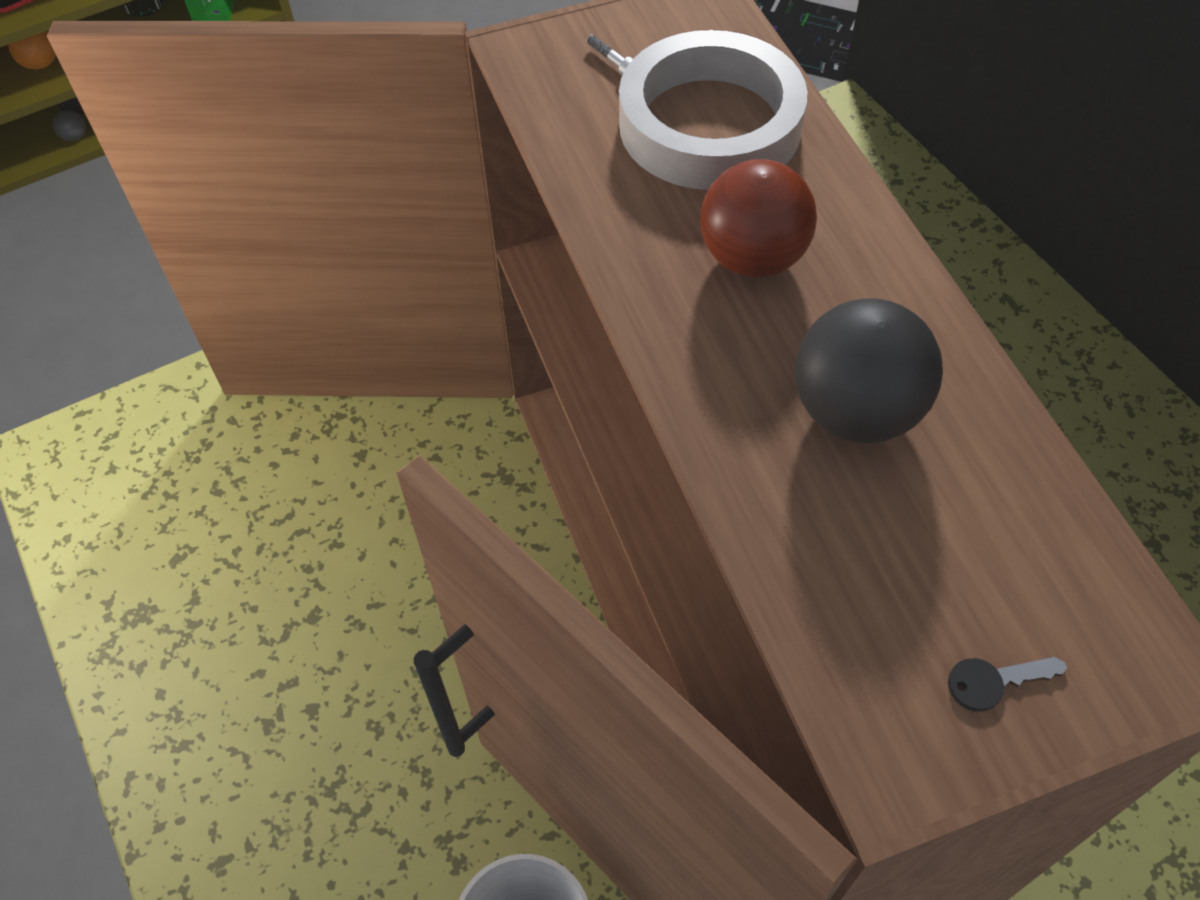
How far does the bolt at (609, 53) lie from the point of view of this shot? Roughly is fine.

Approximately 0.67 m.

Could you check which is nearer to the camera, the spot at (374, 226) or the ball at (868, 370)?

The ball at (868, 370).

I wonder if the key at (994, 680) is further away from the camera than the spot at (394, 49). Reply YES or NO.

NO.

